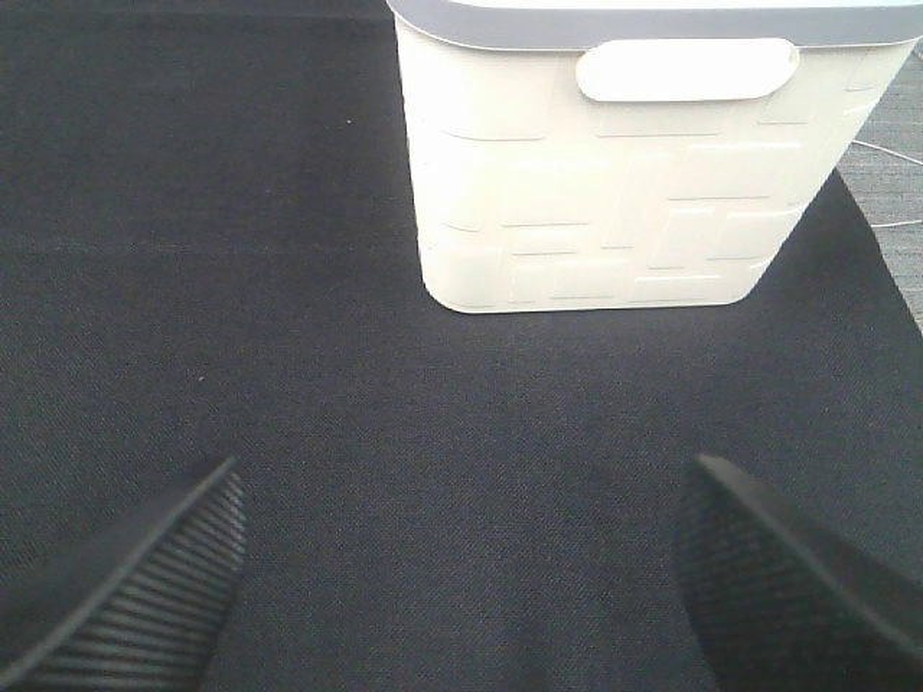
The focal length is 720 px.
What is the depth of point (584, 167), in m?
0.321
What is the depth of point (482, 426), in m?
0.369
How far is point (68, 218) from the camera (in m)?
0.443
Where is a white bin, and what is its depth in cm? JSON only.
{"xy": [616, 152], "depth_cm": 31.4}
